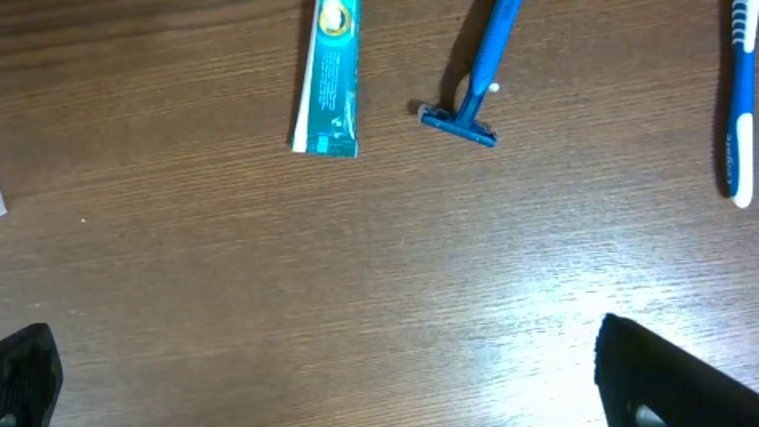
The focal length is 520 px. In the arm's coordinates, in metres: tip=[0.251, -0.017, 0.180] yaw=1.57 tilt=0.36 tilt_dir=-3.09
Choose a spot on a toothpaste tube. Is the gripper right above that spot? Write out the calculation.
Toothpaste tube: pixel (324, 130)
Spot straight below the gripper: (315, 203)
Offset right in the image: about 0.004 m
Offset up in the image: about 0.040 m
Image right, in the arm's axes = (cos(yaw), sin(yaw)) = (cos(1.57), sin(1.57)) = (0.001, 1.000)
Image up, in the arm's axes = (-sin(yaw), cos(yaw)) = (-1.000, 0.001)
Move = offset right * image right + offset up * image up = 0.004 * (0.001, 1.000) + 0.040 * (-1.000, 0.001) = (-0.040, 0.004) m
Target = tip + move = (0.251, -0.017) + (-0.040, 0.004) = (0.211, -0.013) m
Distance to move = sqrt((-0.040)^2 + 0.004^2) = 0.040 m
Lined up (within 0.02 m)? 0.040 >= 0.02, so no
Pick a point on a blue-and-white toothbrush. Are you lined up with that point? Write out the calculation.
Blue-and-white toothbrush: pixel (737, 154)
Spot straight below the gripper: (315, 203)
Offset right in the image: about 0.219 m
Offset up in the image: about 0.029 m
Image right, in the arm's axes = (cos(yaw), sin(yaw)) = (cos(1.57), sin(1.57)) = (0.001, 1.000)
Image up, in the arm's axes = (-sin(yaw), cos(yaw)) = (-1.000, 0.001)
Move = offset right * image right + offset up * image up = 0.219 * (0.001, 1.000) + 0.029 * (-1.000, 0.001) = (-0.029, 0.219) m
Target = tip + move = (0.251, -0.017) + (-0.029, 0.219) = (0.222, 0.202) m
Distance to move = sqrt((-0.029)^2 + 0.219^2) = 0.221 m
Lined up (within 0.02 m)? 0.221 >= 0.02, so no
